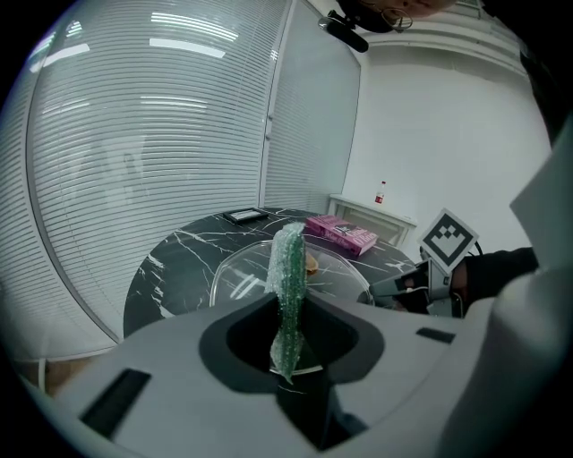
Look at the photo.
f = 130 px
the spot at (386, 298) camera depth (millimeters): 226
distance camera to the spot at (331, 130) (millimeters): 924
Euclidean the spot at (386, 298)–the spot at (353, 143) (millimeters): 1516
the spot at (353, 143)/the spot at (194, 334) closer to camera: spot at (194, 334)
